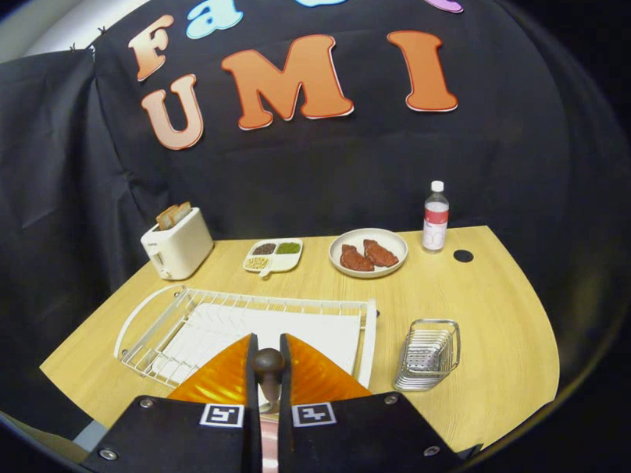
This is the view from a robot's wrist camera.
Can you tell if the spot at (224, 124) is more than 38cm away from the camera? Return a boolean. true
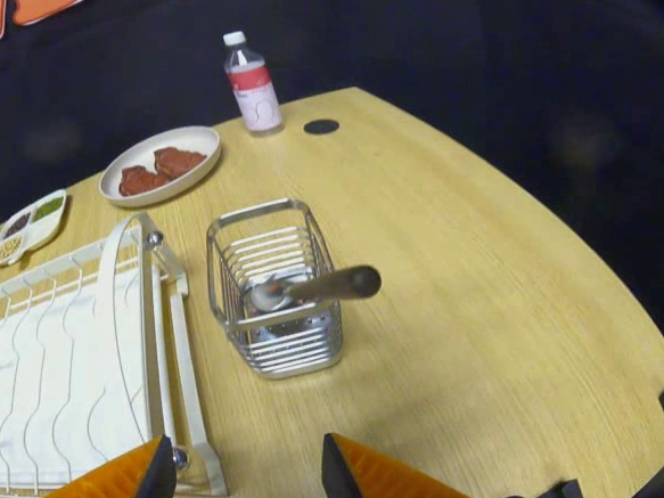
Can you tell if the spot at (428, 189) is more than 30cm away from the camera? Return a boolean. true
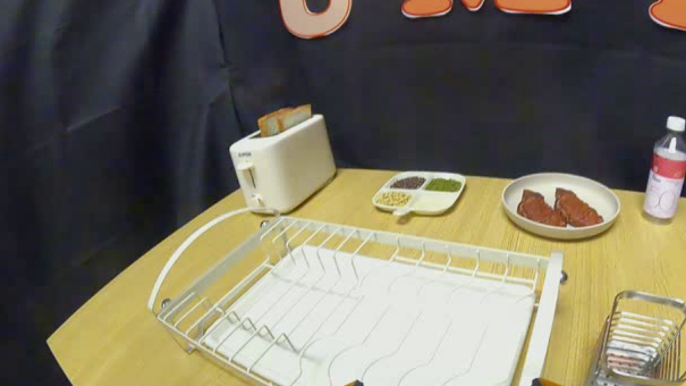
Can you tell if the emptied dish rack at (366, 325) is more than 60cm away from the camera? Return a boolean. false
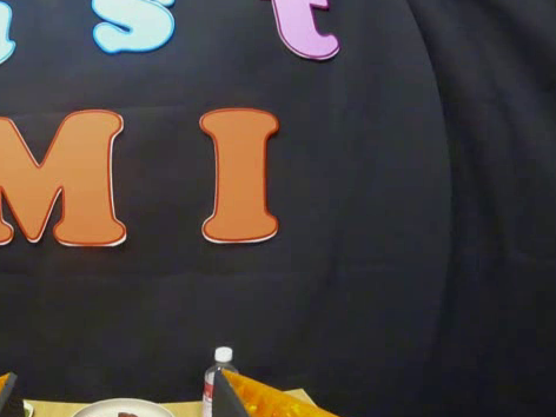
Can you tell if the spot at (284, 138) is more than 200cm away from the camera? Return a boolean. false
